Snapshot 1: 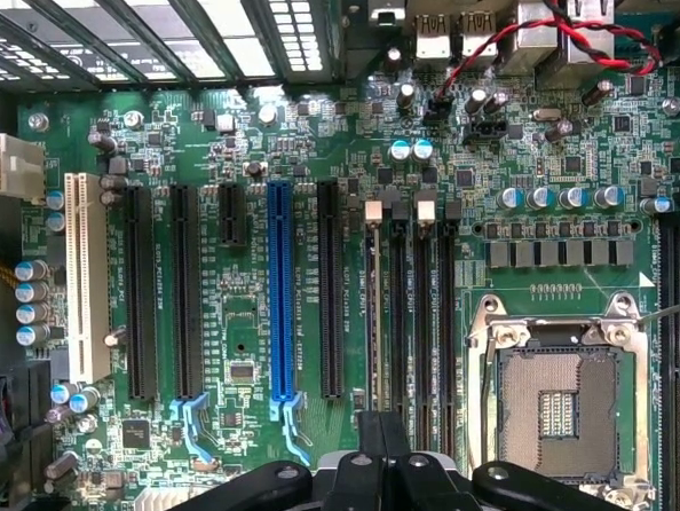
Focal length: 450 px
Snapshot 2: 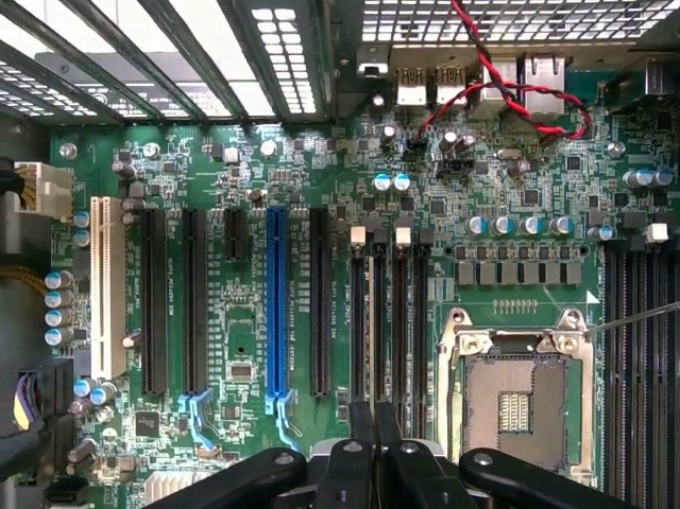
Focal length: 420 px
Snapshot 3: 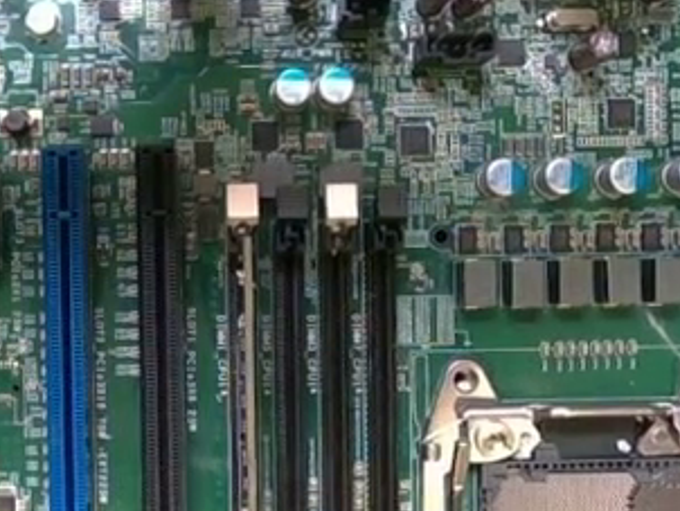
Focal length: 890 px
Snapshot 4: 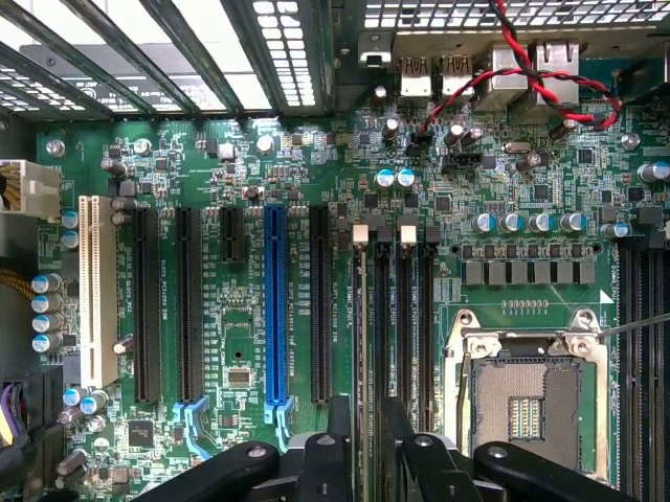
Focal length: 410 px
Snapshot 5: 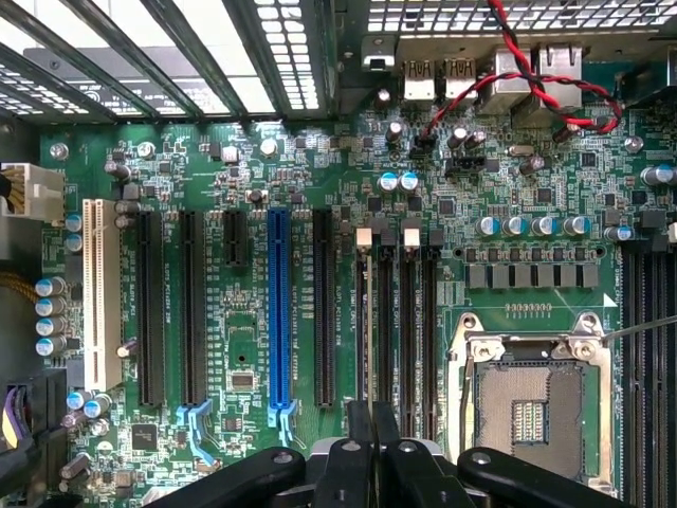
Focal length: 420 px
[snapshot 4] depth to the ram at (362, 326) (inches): 7.1
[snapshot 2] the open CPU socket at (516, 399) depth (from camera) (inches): 8.0
